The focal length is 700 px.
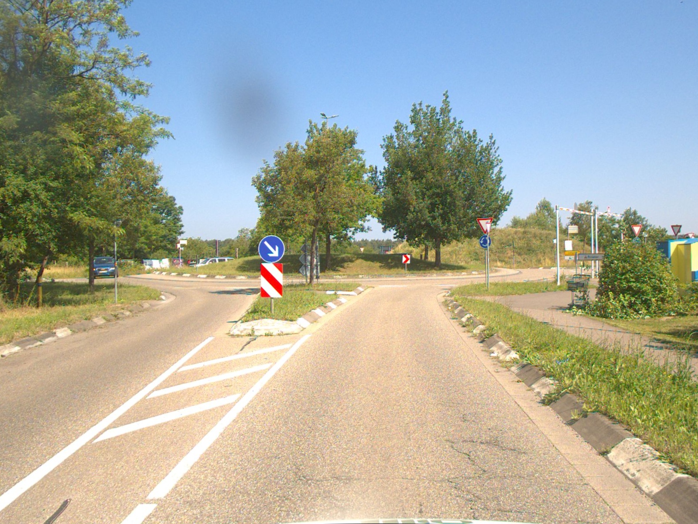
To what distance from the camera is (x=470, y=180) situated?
161 ft

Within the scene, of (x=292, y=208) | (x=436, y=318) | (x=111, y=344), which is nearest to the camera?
(x=111, y=344)

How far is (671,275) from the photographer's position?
2179 cm

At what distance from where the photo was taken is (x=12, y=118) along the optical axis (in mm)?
19694

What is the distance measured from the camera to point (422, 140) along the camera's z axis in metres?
47.9

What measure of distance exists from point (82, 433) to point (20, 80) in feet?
58.4

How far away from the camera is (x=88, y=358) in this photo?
11621 millimetres

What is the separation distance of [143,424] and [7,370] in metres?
5.00

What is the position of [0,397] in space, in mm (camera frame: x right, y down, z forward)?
(-4064, 1500, 8416)

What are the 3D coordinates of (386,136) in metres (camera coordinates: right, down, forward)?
(2.65, -8.47, 49.94)

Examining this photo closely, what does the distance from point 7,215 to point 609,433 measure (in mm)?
18722

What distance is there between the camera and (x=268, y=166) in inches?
1175

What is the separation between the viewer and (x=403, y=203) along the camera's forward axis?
48.9 metres

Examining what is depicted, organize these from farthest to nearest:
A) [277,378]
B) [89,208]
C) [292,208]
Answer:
[292,208] → [89,208] → [277,378]

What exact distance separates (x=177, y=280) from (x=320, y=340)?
32657 millimetres

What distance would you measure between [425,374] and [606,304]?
1390 centimetres

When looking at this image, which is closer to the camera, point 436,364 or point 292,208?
point 436,364

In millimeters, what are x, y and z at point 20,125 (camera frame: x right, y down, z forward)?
(-10317, -4083, 22619)

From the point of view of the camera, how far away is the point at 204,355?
37.2 ft

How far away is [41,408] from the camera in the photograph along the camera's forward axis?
25.0ft

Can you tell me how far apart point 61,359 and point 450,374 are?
21.3ft

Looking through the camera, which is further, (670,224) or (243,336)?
(670,224)
